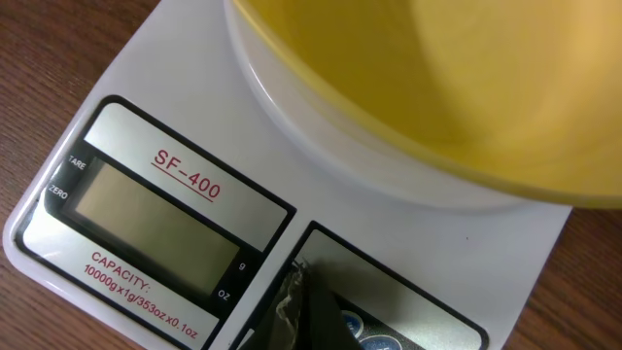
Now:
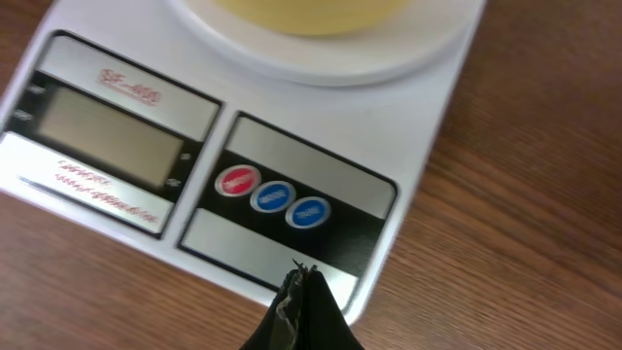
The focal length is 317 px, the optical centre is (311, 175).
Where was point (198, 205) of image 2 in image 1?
[251, 326]
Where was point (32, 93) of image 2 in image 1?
[71, 167]
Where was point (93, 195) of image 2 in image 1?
[128, 298]
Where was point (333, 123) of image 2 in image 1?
[422, 251]
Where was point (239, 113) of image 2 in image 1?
[312, 224]
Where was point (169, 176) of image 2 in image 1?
[221, 287]
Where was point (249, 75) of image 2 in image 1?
[330, 179]
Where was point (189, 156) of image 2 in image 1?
[244, 266]
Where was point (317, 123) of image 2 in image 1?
[403, 249]
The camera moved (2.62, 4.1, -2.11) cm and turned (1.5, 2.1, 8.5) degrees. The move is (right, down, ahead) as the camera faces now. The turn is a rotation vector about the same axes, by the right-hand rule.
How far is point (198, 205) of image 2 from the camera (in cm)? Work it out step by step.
Match in image 1: (251, 326)
Lens distortion: small
With the camera's turn undone = (251, 326) rotated by (-1.5, -2.1, -8.5) degrees = (262, 346)
Shift in y = 346 − 205 = 141 px
Pixels from centre = 346 − 175 = 171 px
Depth = (focal length × move down − pixels from centre × move ahead) / shift = (317 × 4.1 − 171 × (-2.11)) / 141 = (1299.7 − (-360.81)) / 141 = 1660.51 / 141 = 11.8 cm
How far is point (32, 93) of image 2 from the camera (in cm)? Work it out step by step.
Match in image 1: (71, 167)
Lens distortion: small
With the camera's turn undone = (71, 167) rotated by (-1.5, -2.1, -8.5) degrees = (54, 213)
Shift in y = 213 − 93 = 120 px
Pixels from centre = 213 − 175 = 38 px
Depth = (focal length × move down − pixels from centre × move ahead) / shift = (317 × 4.1 − 38 × (-2.11)) / 120 = (1299.7 − (-80.18)) / 120 = 1379.88 / 120 = 11.5 cm
